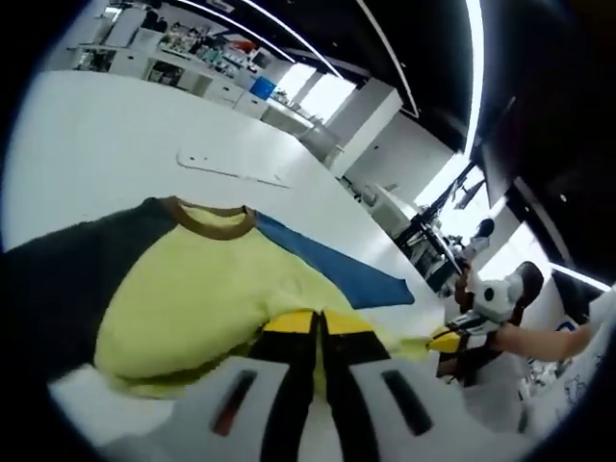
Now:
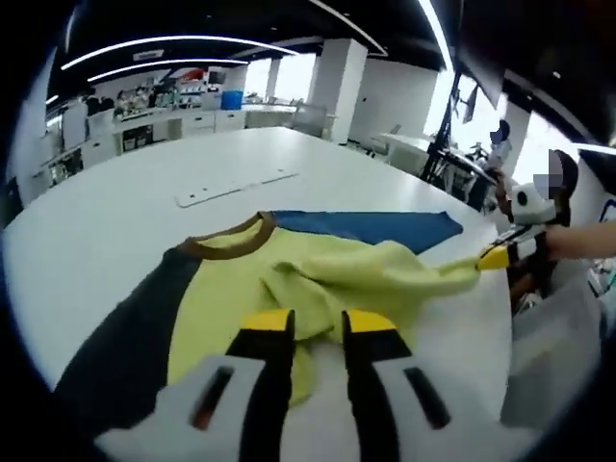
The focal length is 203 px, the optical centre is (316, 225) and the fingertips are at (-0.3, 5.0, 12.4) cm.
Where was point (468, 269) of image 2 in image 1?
[421, 345]
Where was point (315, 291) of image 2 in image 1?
[270, 304]
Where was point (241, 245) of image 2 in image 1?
[217, 229]
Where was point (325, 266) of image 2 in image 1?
[287, 284]
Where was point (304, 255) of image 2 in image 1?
[270, 265]
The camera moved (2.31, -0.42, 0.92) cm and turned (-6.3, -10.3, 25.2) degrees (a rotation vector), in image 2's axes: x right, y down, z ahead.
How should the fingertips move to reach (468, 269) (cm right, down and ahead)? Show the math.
In image 1: (421, 345)
Lens distortion: too large to triangulate
Depth by eye: about 20.9 cm
Right of the camera: about 20.1 cm
Down from the camera: about 5.7 cm
From the fingertips = (right, down, depth) - fingertips = (20.1, 5.7, 20.9) - (-0.3, 5.0, 12.4) = (20.4, 0.7, 8.5) cm
Between the fingers? no
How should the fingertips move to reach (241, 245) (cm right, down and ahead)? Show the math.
In image 1: (217, 229)
Lens distortion: too large to triangulate
Depth by eye: about 25.5 cm
Right of the camera: about -10.0 cm
Down from the camera: about 2.7 cm
From the fingertips = (right, down, depth) - fingertips = (-10.0, 2.7, 25.5) - (-0.3, 5.0, 12.4) = (-9.7, -2.3, 13.1) cm
Between the fingers? no
